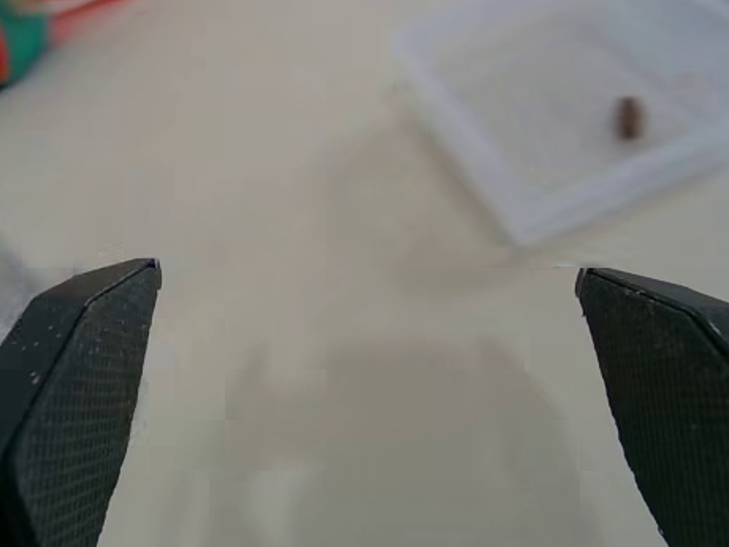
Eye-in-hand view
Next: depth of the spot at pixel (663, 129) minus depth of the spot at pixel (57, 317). 7.2 inches.
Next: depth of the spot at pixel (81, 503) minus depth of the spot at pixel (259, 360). -6.5 inches.
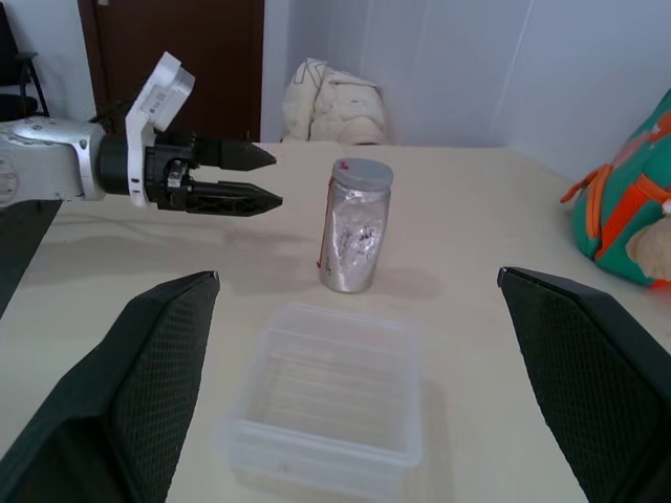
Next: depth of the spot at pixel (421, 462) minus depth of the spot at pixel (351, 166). -3.9 inches.
